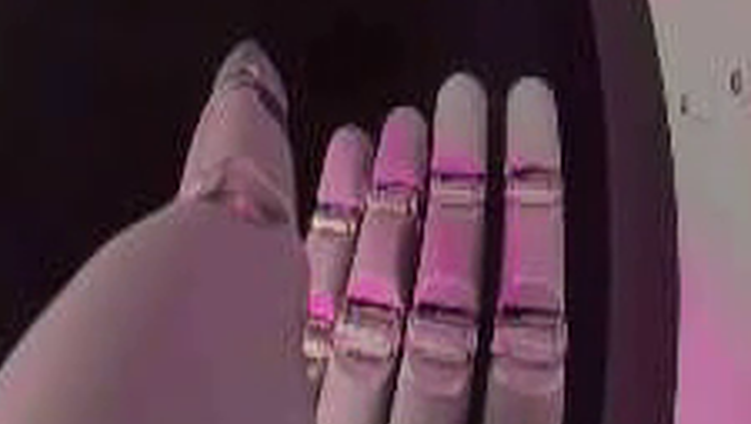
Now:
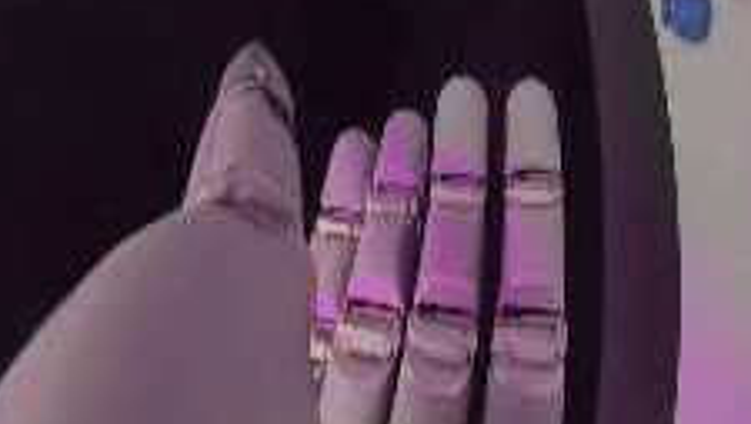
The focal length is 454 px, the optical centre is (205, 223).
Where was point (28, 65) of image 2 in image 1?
[47, 89]
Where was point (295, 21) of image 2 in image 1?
[310, 60]
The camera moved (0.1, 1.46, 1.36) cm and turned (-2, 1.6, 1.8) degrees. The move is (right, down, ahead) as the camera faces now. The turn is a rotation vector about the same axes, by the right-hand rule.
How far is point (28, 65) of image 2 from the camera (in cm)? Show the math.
Same point in image 1: (47, 89)
Lens distortion: too large to triangulate
Depth ≈ 76.6 cm
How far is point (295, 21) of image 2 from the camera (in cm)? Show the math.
Same point in image 1: (310, 60)
Lens distortion: too large to triangulate
Depth ≈ 61.2 cm
